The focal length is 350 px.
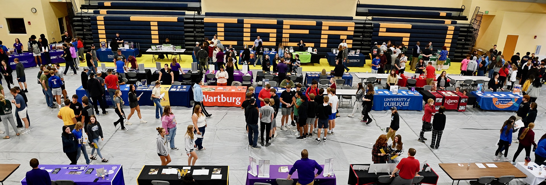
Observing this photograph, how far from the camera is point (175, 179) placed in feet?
20.7

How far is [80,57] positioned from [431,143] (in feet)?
55.1

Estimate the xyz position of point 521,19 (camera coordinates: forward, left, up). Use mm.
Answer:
(20406, -14616, 4314)

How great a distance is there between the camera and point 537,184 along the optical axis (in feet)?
23.2

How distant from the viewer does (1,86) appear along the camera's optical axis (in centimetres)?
987

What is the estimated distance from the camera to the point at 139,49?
794 inches

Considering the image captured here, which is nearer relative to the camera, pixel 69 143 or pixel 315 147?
pixel 69 143

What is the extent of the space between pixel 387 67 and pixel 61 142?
13.1m

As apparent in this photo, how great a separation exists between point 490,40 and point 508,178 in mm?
17735

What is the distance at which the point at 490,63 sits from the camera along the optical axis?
51.1ft

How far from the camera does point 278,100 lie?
9508mm

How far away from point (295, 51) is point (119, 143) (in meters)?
11.9

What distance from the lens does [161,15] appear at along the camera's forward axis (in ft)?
66.8

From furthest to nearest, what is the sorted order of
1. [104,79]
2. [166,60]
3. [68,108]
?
1. [166,60]
2. [104,79]
3. [68,108]

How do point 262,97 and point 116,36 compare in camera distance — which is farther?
point 116,36

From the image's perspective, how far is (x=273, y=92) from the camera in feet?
30.5

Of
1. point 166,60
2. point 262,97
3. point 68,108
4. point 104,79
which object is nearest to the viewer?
point 68,108

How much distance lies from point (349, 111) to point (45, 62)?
48.3 feet

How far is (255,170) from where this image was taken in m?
6.55

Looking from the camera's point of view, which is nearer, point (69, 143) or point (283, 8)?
point (69, 143)

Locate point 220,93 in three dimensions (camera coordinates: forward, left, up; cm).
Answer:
(1162, 175, -2)

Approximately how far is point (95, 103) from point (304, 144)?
6.52 m

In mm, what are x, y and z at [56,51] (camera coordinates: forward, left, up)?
(17188, 10730, 2053)
